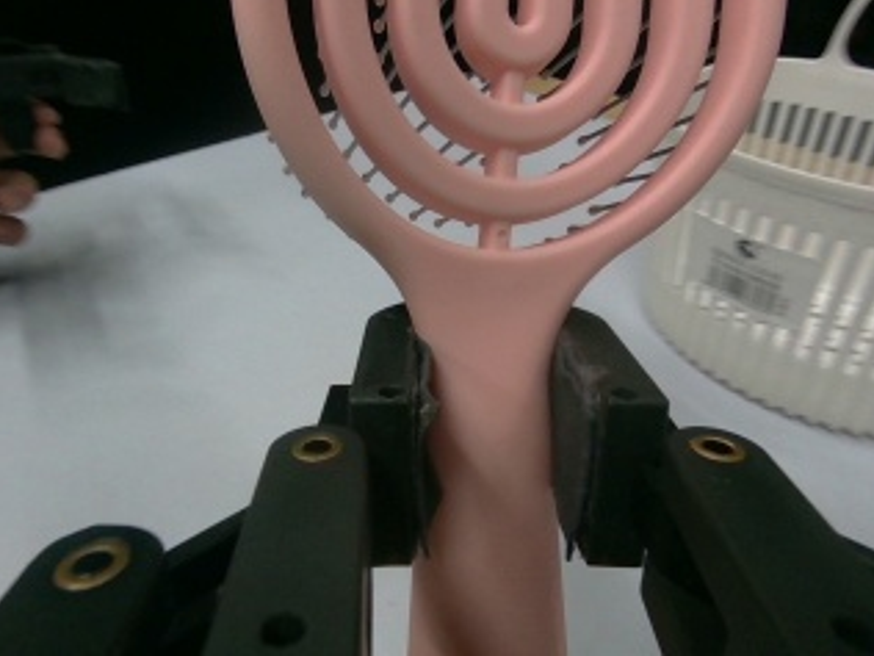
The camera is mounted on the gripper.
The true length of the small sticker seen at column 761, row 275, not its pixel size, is 5cm.
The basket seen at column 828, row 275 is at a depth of 19cm.
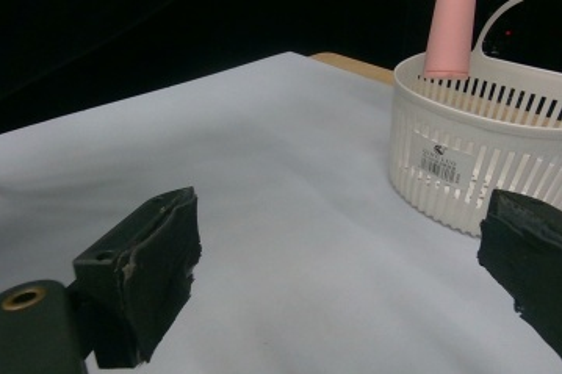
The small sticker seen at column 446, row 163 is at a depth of 24cm.
